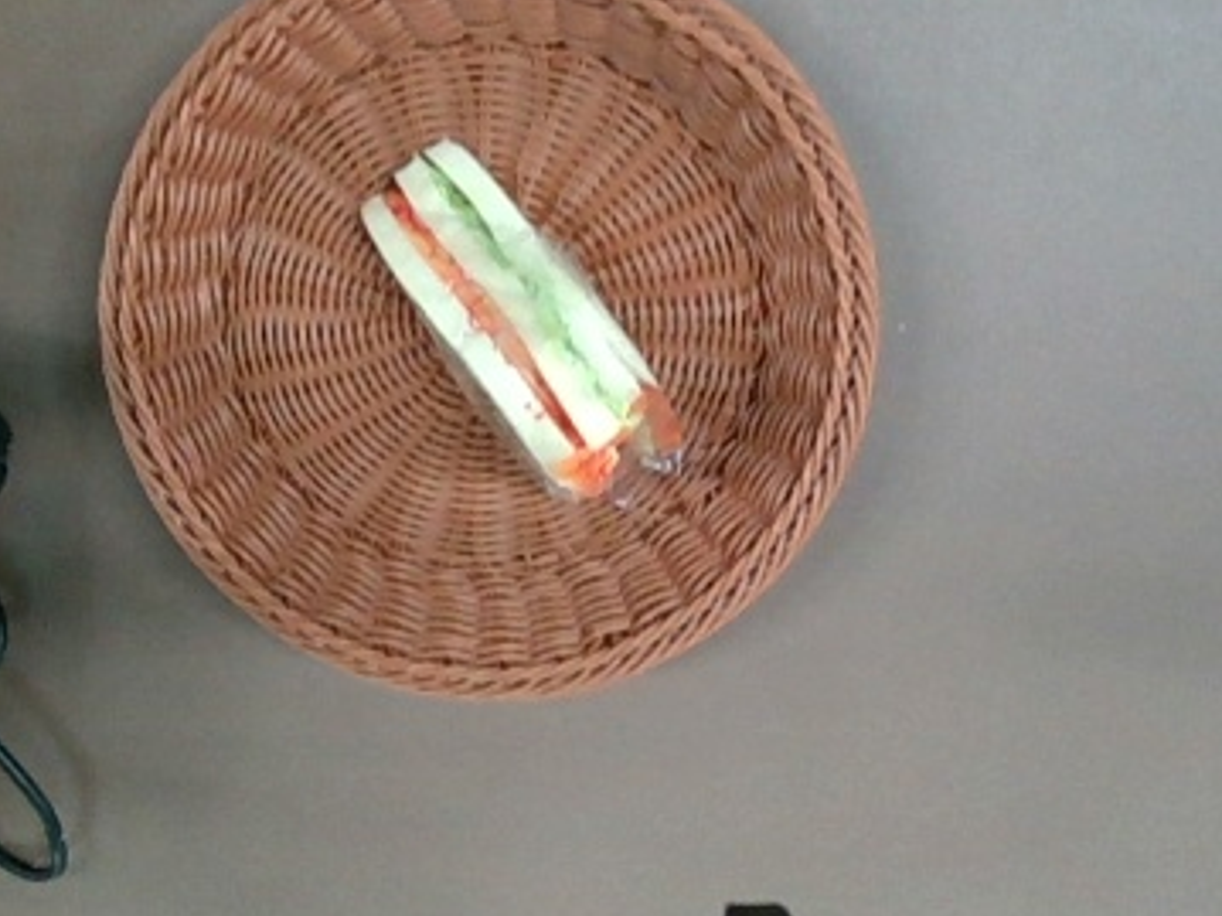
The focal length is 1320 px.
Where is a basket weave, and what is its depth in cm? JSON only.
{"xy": [308, 444], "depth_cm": 56.0}
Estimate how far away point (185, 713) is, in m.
0.609
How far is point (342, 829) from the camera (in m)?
0.619
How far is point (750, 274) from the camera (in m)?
0.533
